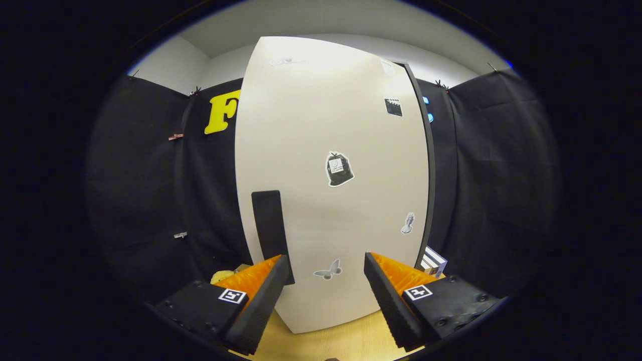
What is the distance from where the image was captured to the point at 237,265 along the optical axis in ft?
2.406

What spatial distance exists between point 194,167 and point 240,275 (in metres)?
0.903

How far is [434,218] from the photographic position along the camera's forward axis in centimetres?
84.2

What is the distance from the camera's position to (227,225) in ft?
2.347

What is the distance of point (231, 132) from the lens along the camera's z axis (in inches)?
27.51

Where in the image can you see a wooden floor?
(341, 341)

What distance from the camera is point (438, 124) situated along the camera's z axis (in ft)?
2.579

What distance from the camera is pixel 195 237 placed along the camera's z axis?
27.37 inches

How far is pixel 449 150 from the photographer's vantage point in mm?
803

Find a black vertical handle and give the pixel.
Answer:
(271, 230)

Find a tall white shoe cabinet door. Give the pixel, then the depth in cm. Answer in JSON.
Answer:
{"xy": [331, 150], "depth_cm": 26.2}

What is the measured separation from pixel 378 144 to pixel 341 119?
8.3cm

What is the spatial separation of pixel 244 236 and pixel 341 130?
746 millimetres

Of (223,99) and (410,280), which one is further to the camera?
(223,99)

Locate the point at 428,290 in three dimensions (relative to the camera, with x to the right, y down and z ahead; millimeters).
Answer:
(61, 69, 63)

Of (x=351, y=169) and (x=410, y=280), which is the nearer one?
(x=410, y=280)

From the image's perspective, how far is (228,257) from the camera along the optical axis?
0.727m

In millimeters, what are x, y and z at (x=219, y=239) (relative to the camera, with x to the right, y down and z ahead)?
(-572, 326, 717)

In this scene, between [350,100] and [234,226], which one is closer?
[350,100]

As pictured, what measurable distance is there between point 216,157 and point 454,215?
58.71 inches
